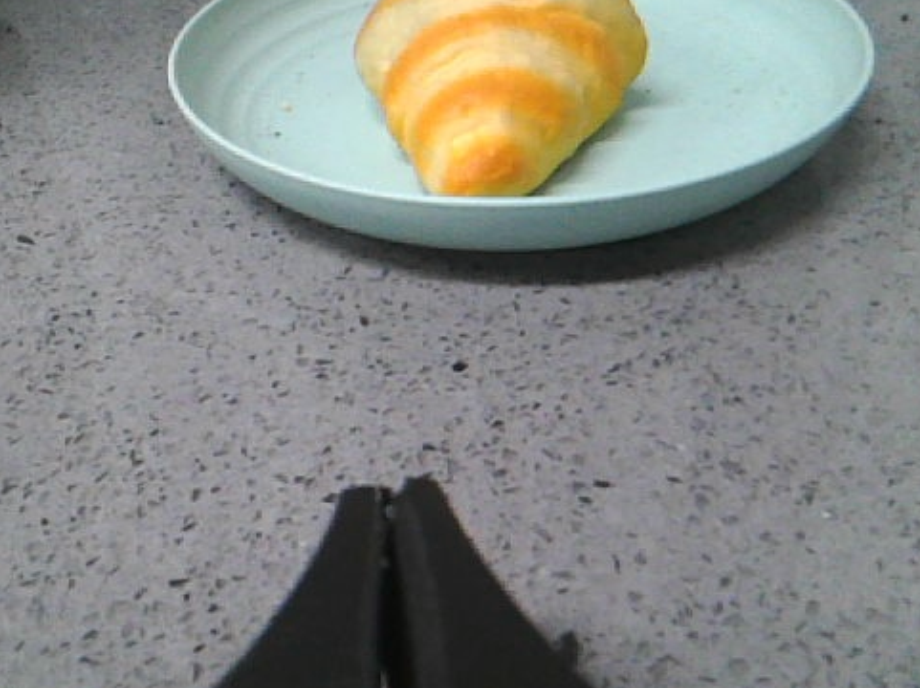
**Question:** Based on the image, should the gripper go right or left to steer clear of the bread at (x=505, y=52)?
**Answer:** left

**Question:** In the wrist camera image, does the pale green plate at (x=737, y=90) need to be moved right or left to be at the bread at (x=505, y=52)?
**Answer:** left

